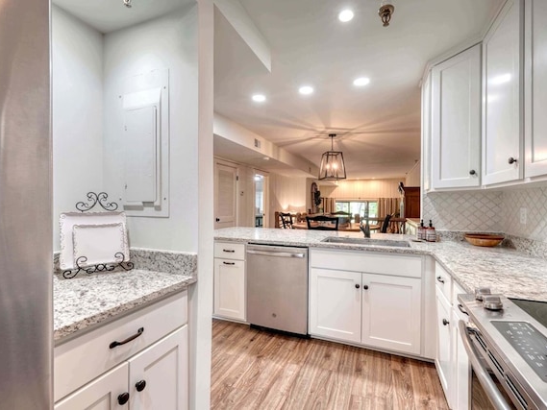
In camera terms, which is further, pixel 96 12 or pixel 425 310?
pixel 425 310

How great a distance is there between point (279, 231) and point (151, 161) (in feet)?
6.09

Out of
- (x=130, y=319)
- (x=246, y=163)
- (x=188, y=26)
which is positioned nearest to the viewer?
(x=130, y=319)

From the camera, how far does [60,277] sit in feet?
3.96

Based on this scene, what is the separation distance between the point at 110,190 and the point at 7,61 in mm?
1266

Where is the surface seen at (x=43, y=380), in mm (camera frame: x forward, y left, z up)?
(400, 337, -258)

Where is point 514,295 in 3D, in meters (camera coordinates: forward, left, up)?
(0.95, -0.89, -0.33)

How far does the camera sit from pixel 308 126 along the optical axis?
12.5ft

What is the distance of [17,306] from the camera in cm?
37

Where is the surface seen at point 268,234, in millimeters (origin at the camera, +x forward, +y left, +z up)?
(2743, 45, -307)

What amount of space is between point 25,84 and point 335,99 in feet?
9.23

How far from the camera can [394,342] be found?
198cm

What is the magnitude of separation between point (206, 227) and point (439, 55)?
6.93 feet

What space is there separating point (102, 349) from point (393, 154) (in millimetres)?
5986

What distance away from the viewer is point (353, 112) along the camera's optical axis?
10.5 ft

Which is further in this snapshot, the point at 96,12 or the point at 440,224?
the point at 440,224

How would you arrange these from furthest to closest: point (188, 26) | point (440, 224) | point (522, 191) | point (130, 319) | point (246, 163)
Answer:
1. point (246, 163)
2. point (440, 224)
3. point (522, 191)
4. point (188, 26)
5. point (130, 319)

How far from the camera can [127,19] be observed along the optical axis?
55.5 inches

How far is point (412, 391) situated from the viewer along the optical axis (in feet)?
5.47

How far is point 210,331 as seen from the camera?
1.37 metres

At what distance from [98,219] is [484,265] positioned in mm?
2020

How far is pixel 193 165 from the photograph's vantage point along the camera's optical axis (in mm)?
1275

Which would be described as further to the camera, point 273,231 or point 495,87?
point 273,231
